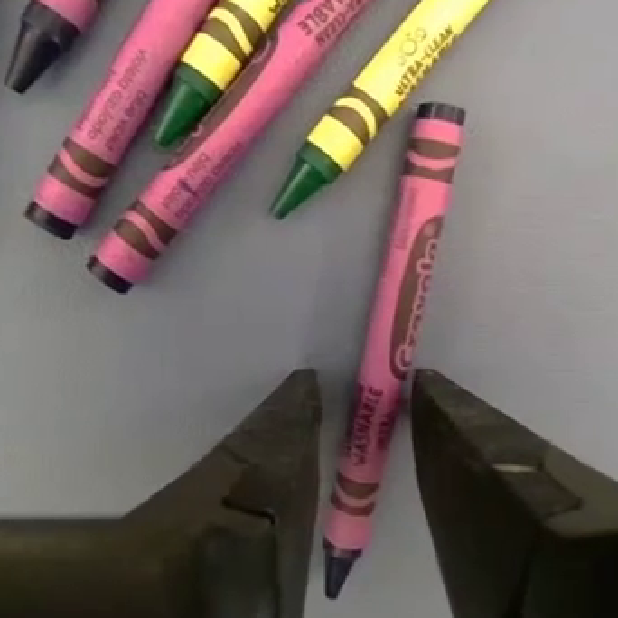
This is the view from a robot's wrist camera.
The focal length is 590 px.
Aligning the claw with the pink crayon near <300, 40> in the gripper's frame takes 0.012 m left and 0.061 m up.
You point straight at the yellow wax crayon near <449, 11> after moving 0.012 m right and 0.066 m up.
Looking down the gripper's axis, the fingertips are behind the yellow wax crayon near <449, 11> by 0.009 m.
